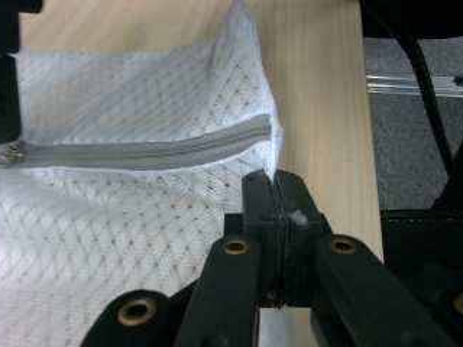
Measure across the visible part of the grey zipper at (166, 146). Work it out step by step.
Actual span ≈ 13.4 cm
Endpoints: (0, 166), (269, 135)
Apparent span = √((269 − 0)² + (166 − 135)²) = 271 px
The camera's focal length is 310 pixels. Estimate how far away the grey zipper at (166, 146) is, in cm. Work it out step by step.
Depth = focal length × actual span ÷ apparent span = 310 × 13.4 ÷ 271 = 15.3 cm
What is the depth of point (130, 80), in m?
0.18
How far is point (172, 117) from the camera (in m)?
0.16
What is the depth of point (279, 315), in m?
0.09
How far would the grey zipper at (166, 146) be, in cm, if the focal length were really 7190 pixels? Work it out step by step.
Depth = focal length × actual span ÷ apparent span = 7190 × 13.4 ÷ 271 = 355.5 cm
